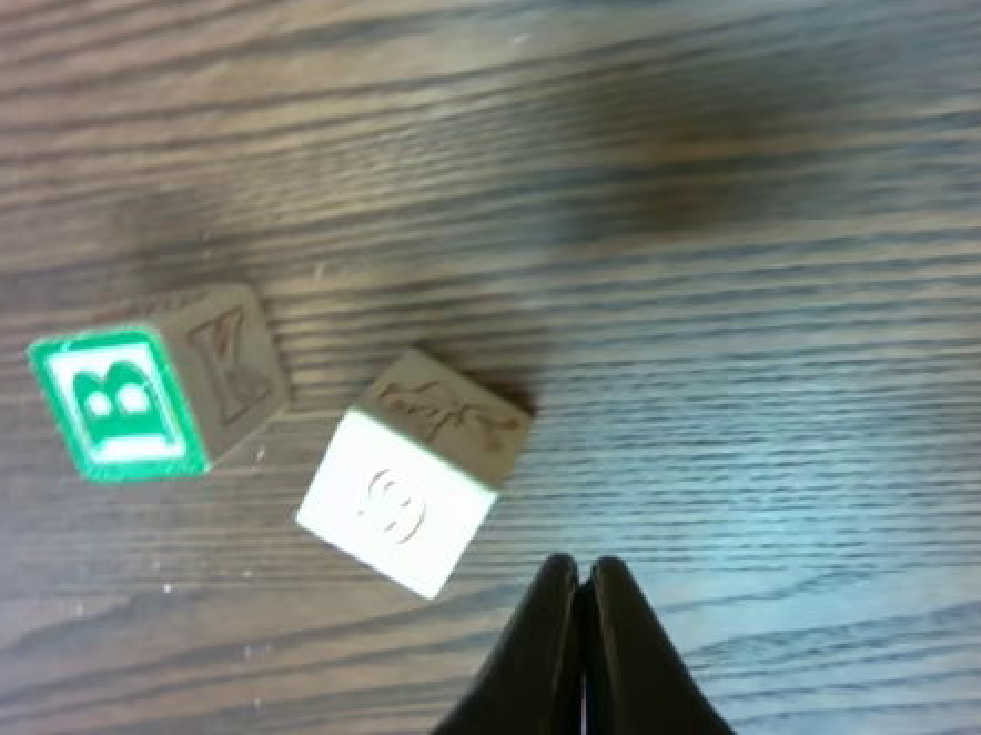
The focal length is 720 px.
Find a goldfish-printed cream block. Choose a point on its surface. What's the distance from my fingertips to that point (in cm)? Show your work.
Where the fingertips would meet: pixel (578, 597), depth ~ 9.5 cm
Goldfish-printed cream block: pixel (431, 436), depth ~ 12.8 cm
Ahead = object depth - fingertip depth = 12.8 - 9.5 = 3.3 cm
Right of the fingertips ~ -2.6 cm
Down from the fingertips ~ -1.6 cm
Distance = sqrt(ahead**2 + right**2 + down**2) = sqrt(3.3**2 + (-2.6)**2 + (-1.6)**2) = 4.5 cm
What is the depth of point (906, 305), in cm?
13.1
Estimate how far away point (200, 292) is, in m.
0.15
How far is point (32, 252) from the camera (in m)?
0.16
